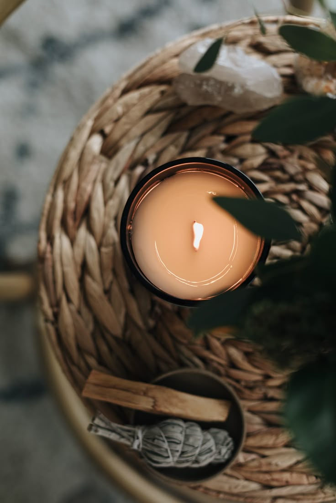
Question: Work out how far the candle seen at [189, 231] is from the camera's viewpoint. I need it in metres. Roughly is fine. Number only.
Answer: 0.43

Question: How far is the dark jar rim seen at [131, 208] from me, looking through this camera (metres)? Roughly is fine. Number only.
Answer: 0.41

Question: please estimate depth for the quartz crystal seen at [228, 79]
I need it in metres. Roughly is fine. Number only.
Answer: 0.45

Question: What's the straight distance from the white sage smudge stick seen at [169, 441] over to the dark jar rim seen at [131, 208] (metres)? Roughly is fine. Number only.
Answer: 0.14

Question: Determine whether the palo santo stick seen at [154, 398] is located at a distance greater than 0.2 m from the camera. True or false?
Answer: true

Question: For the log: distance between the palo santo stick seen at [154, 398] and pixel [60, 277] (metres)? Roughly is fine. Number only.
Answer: 0.10

